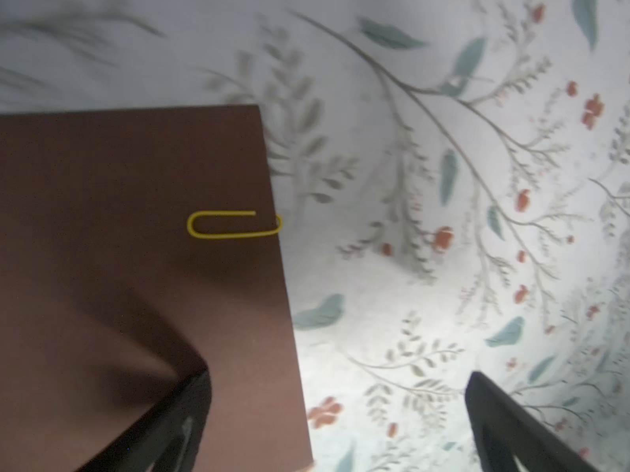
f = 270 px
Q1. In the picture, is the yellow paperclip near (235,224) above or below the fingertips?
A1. Above.

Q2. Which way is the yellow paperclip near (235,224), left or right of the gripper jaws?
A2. Left.

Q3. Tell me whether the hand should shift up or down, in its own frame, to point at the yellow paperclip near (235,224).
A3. Up.

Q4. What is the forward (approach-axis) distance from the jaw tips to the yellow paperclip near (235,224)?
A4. 1.8 centimeters.

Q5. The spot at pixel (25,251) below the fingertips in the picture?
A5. No.

